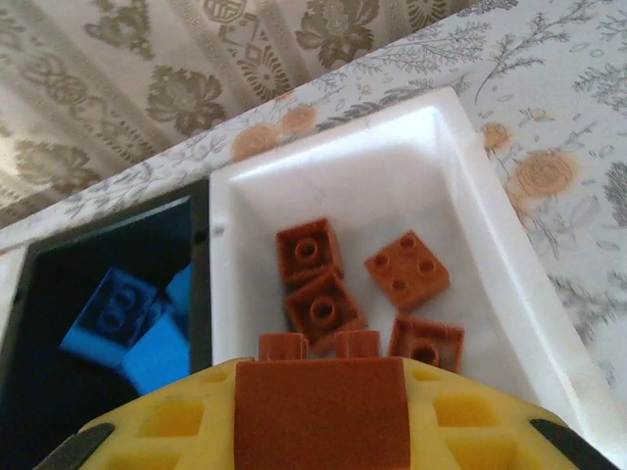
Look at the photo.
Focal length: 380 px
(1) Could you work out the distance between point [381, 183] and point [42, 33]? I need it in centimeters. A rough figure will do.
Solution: 25 cm
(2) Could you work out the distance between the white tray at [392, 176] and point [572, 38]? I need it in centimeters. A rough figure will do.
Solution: 17 cm
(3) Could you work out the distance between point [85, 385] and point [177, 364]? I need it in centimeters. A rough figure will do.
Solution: 8 cm
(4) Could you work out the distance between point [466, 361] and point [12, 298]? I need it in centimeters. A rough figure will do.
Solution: 24 cm
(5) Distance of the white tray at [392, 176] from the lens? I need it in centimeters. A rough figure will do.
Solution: 20 cm
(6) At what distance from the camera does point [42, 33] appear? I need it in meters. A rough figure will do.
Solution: 0.26 m
